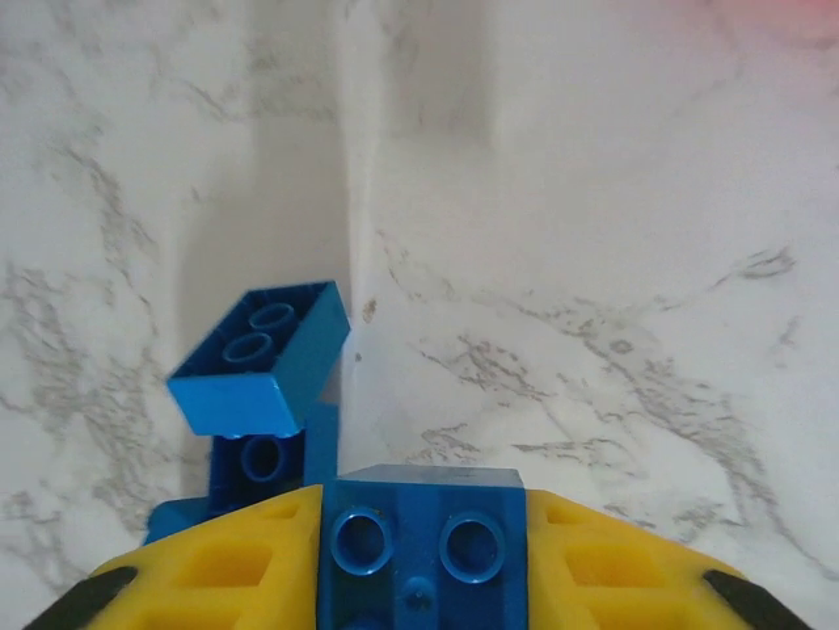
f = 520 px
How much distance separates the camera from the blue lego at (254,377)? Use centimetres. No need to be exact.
12 centimetres.
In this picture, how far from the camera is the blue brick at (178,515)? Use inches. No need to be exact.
5 inches.
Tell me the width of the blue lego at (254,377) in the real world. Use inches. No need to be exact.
2 inches.
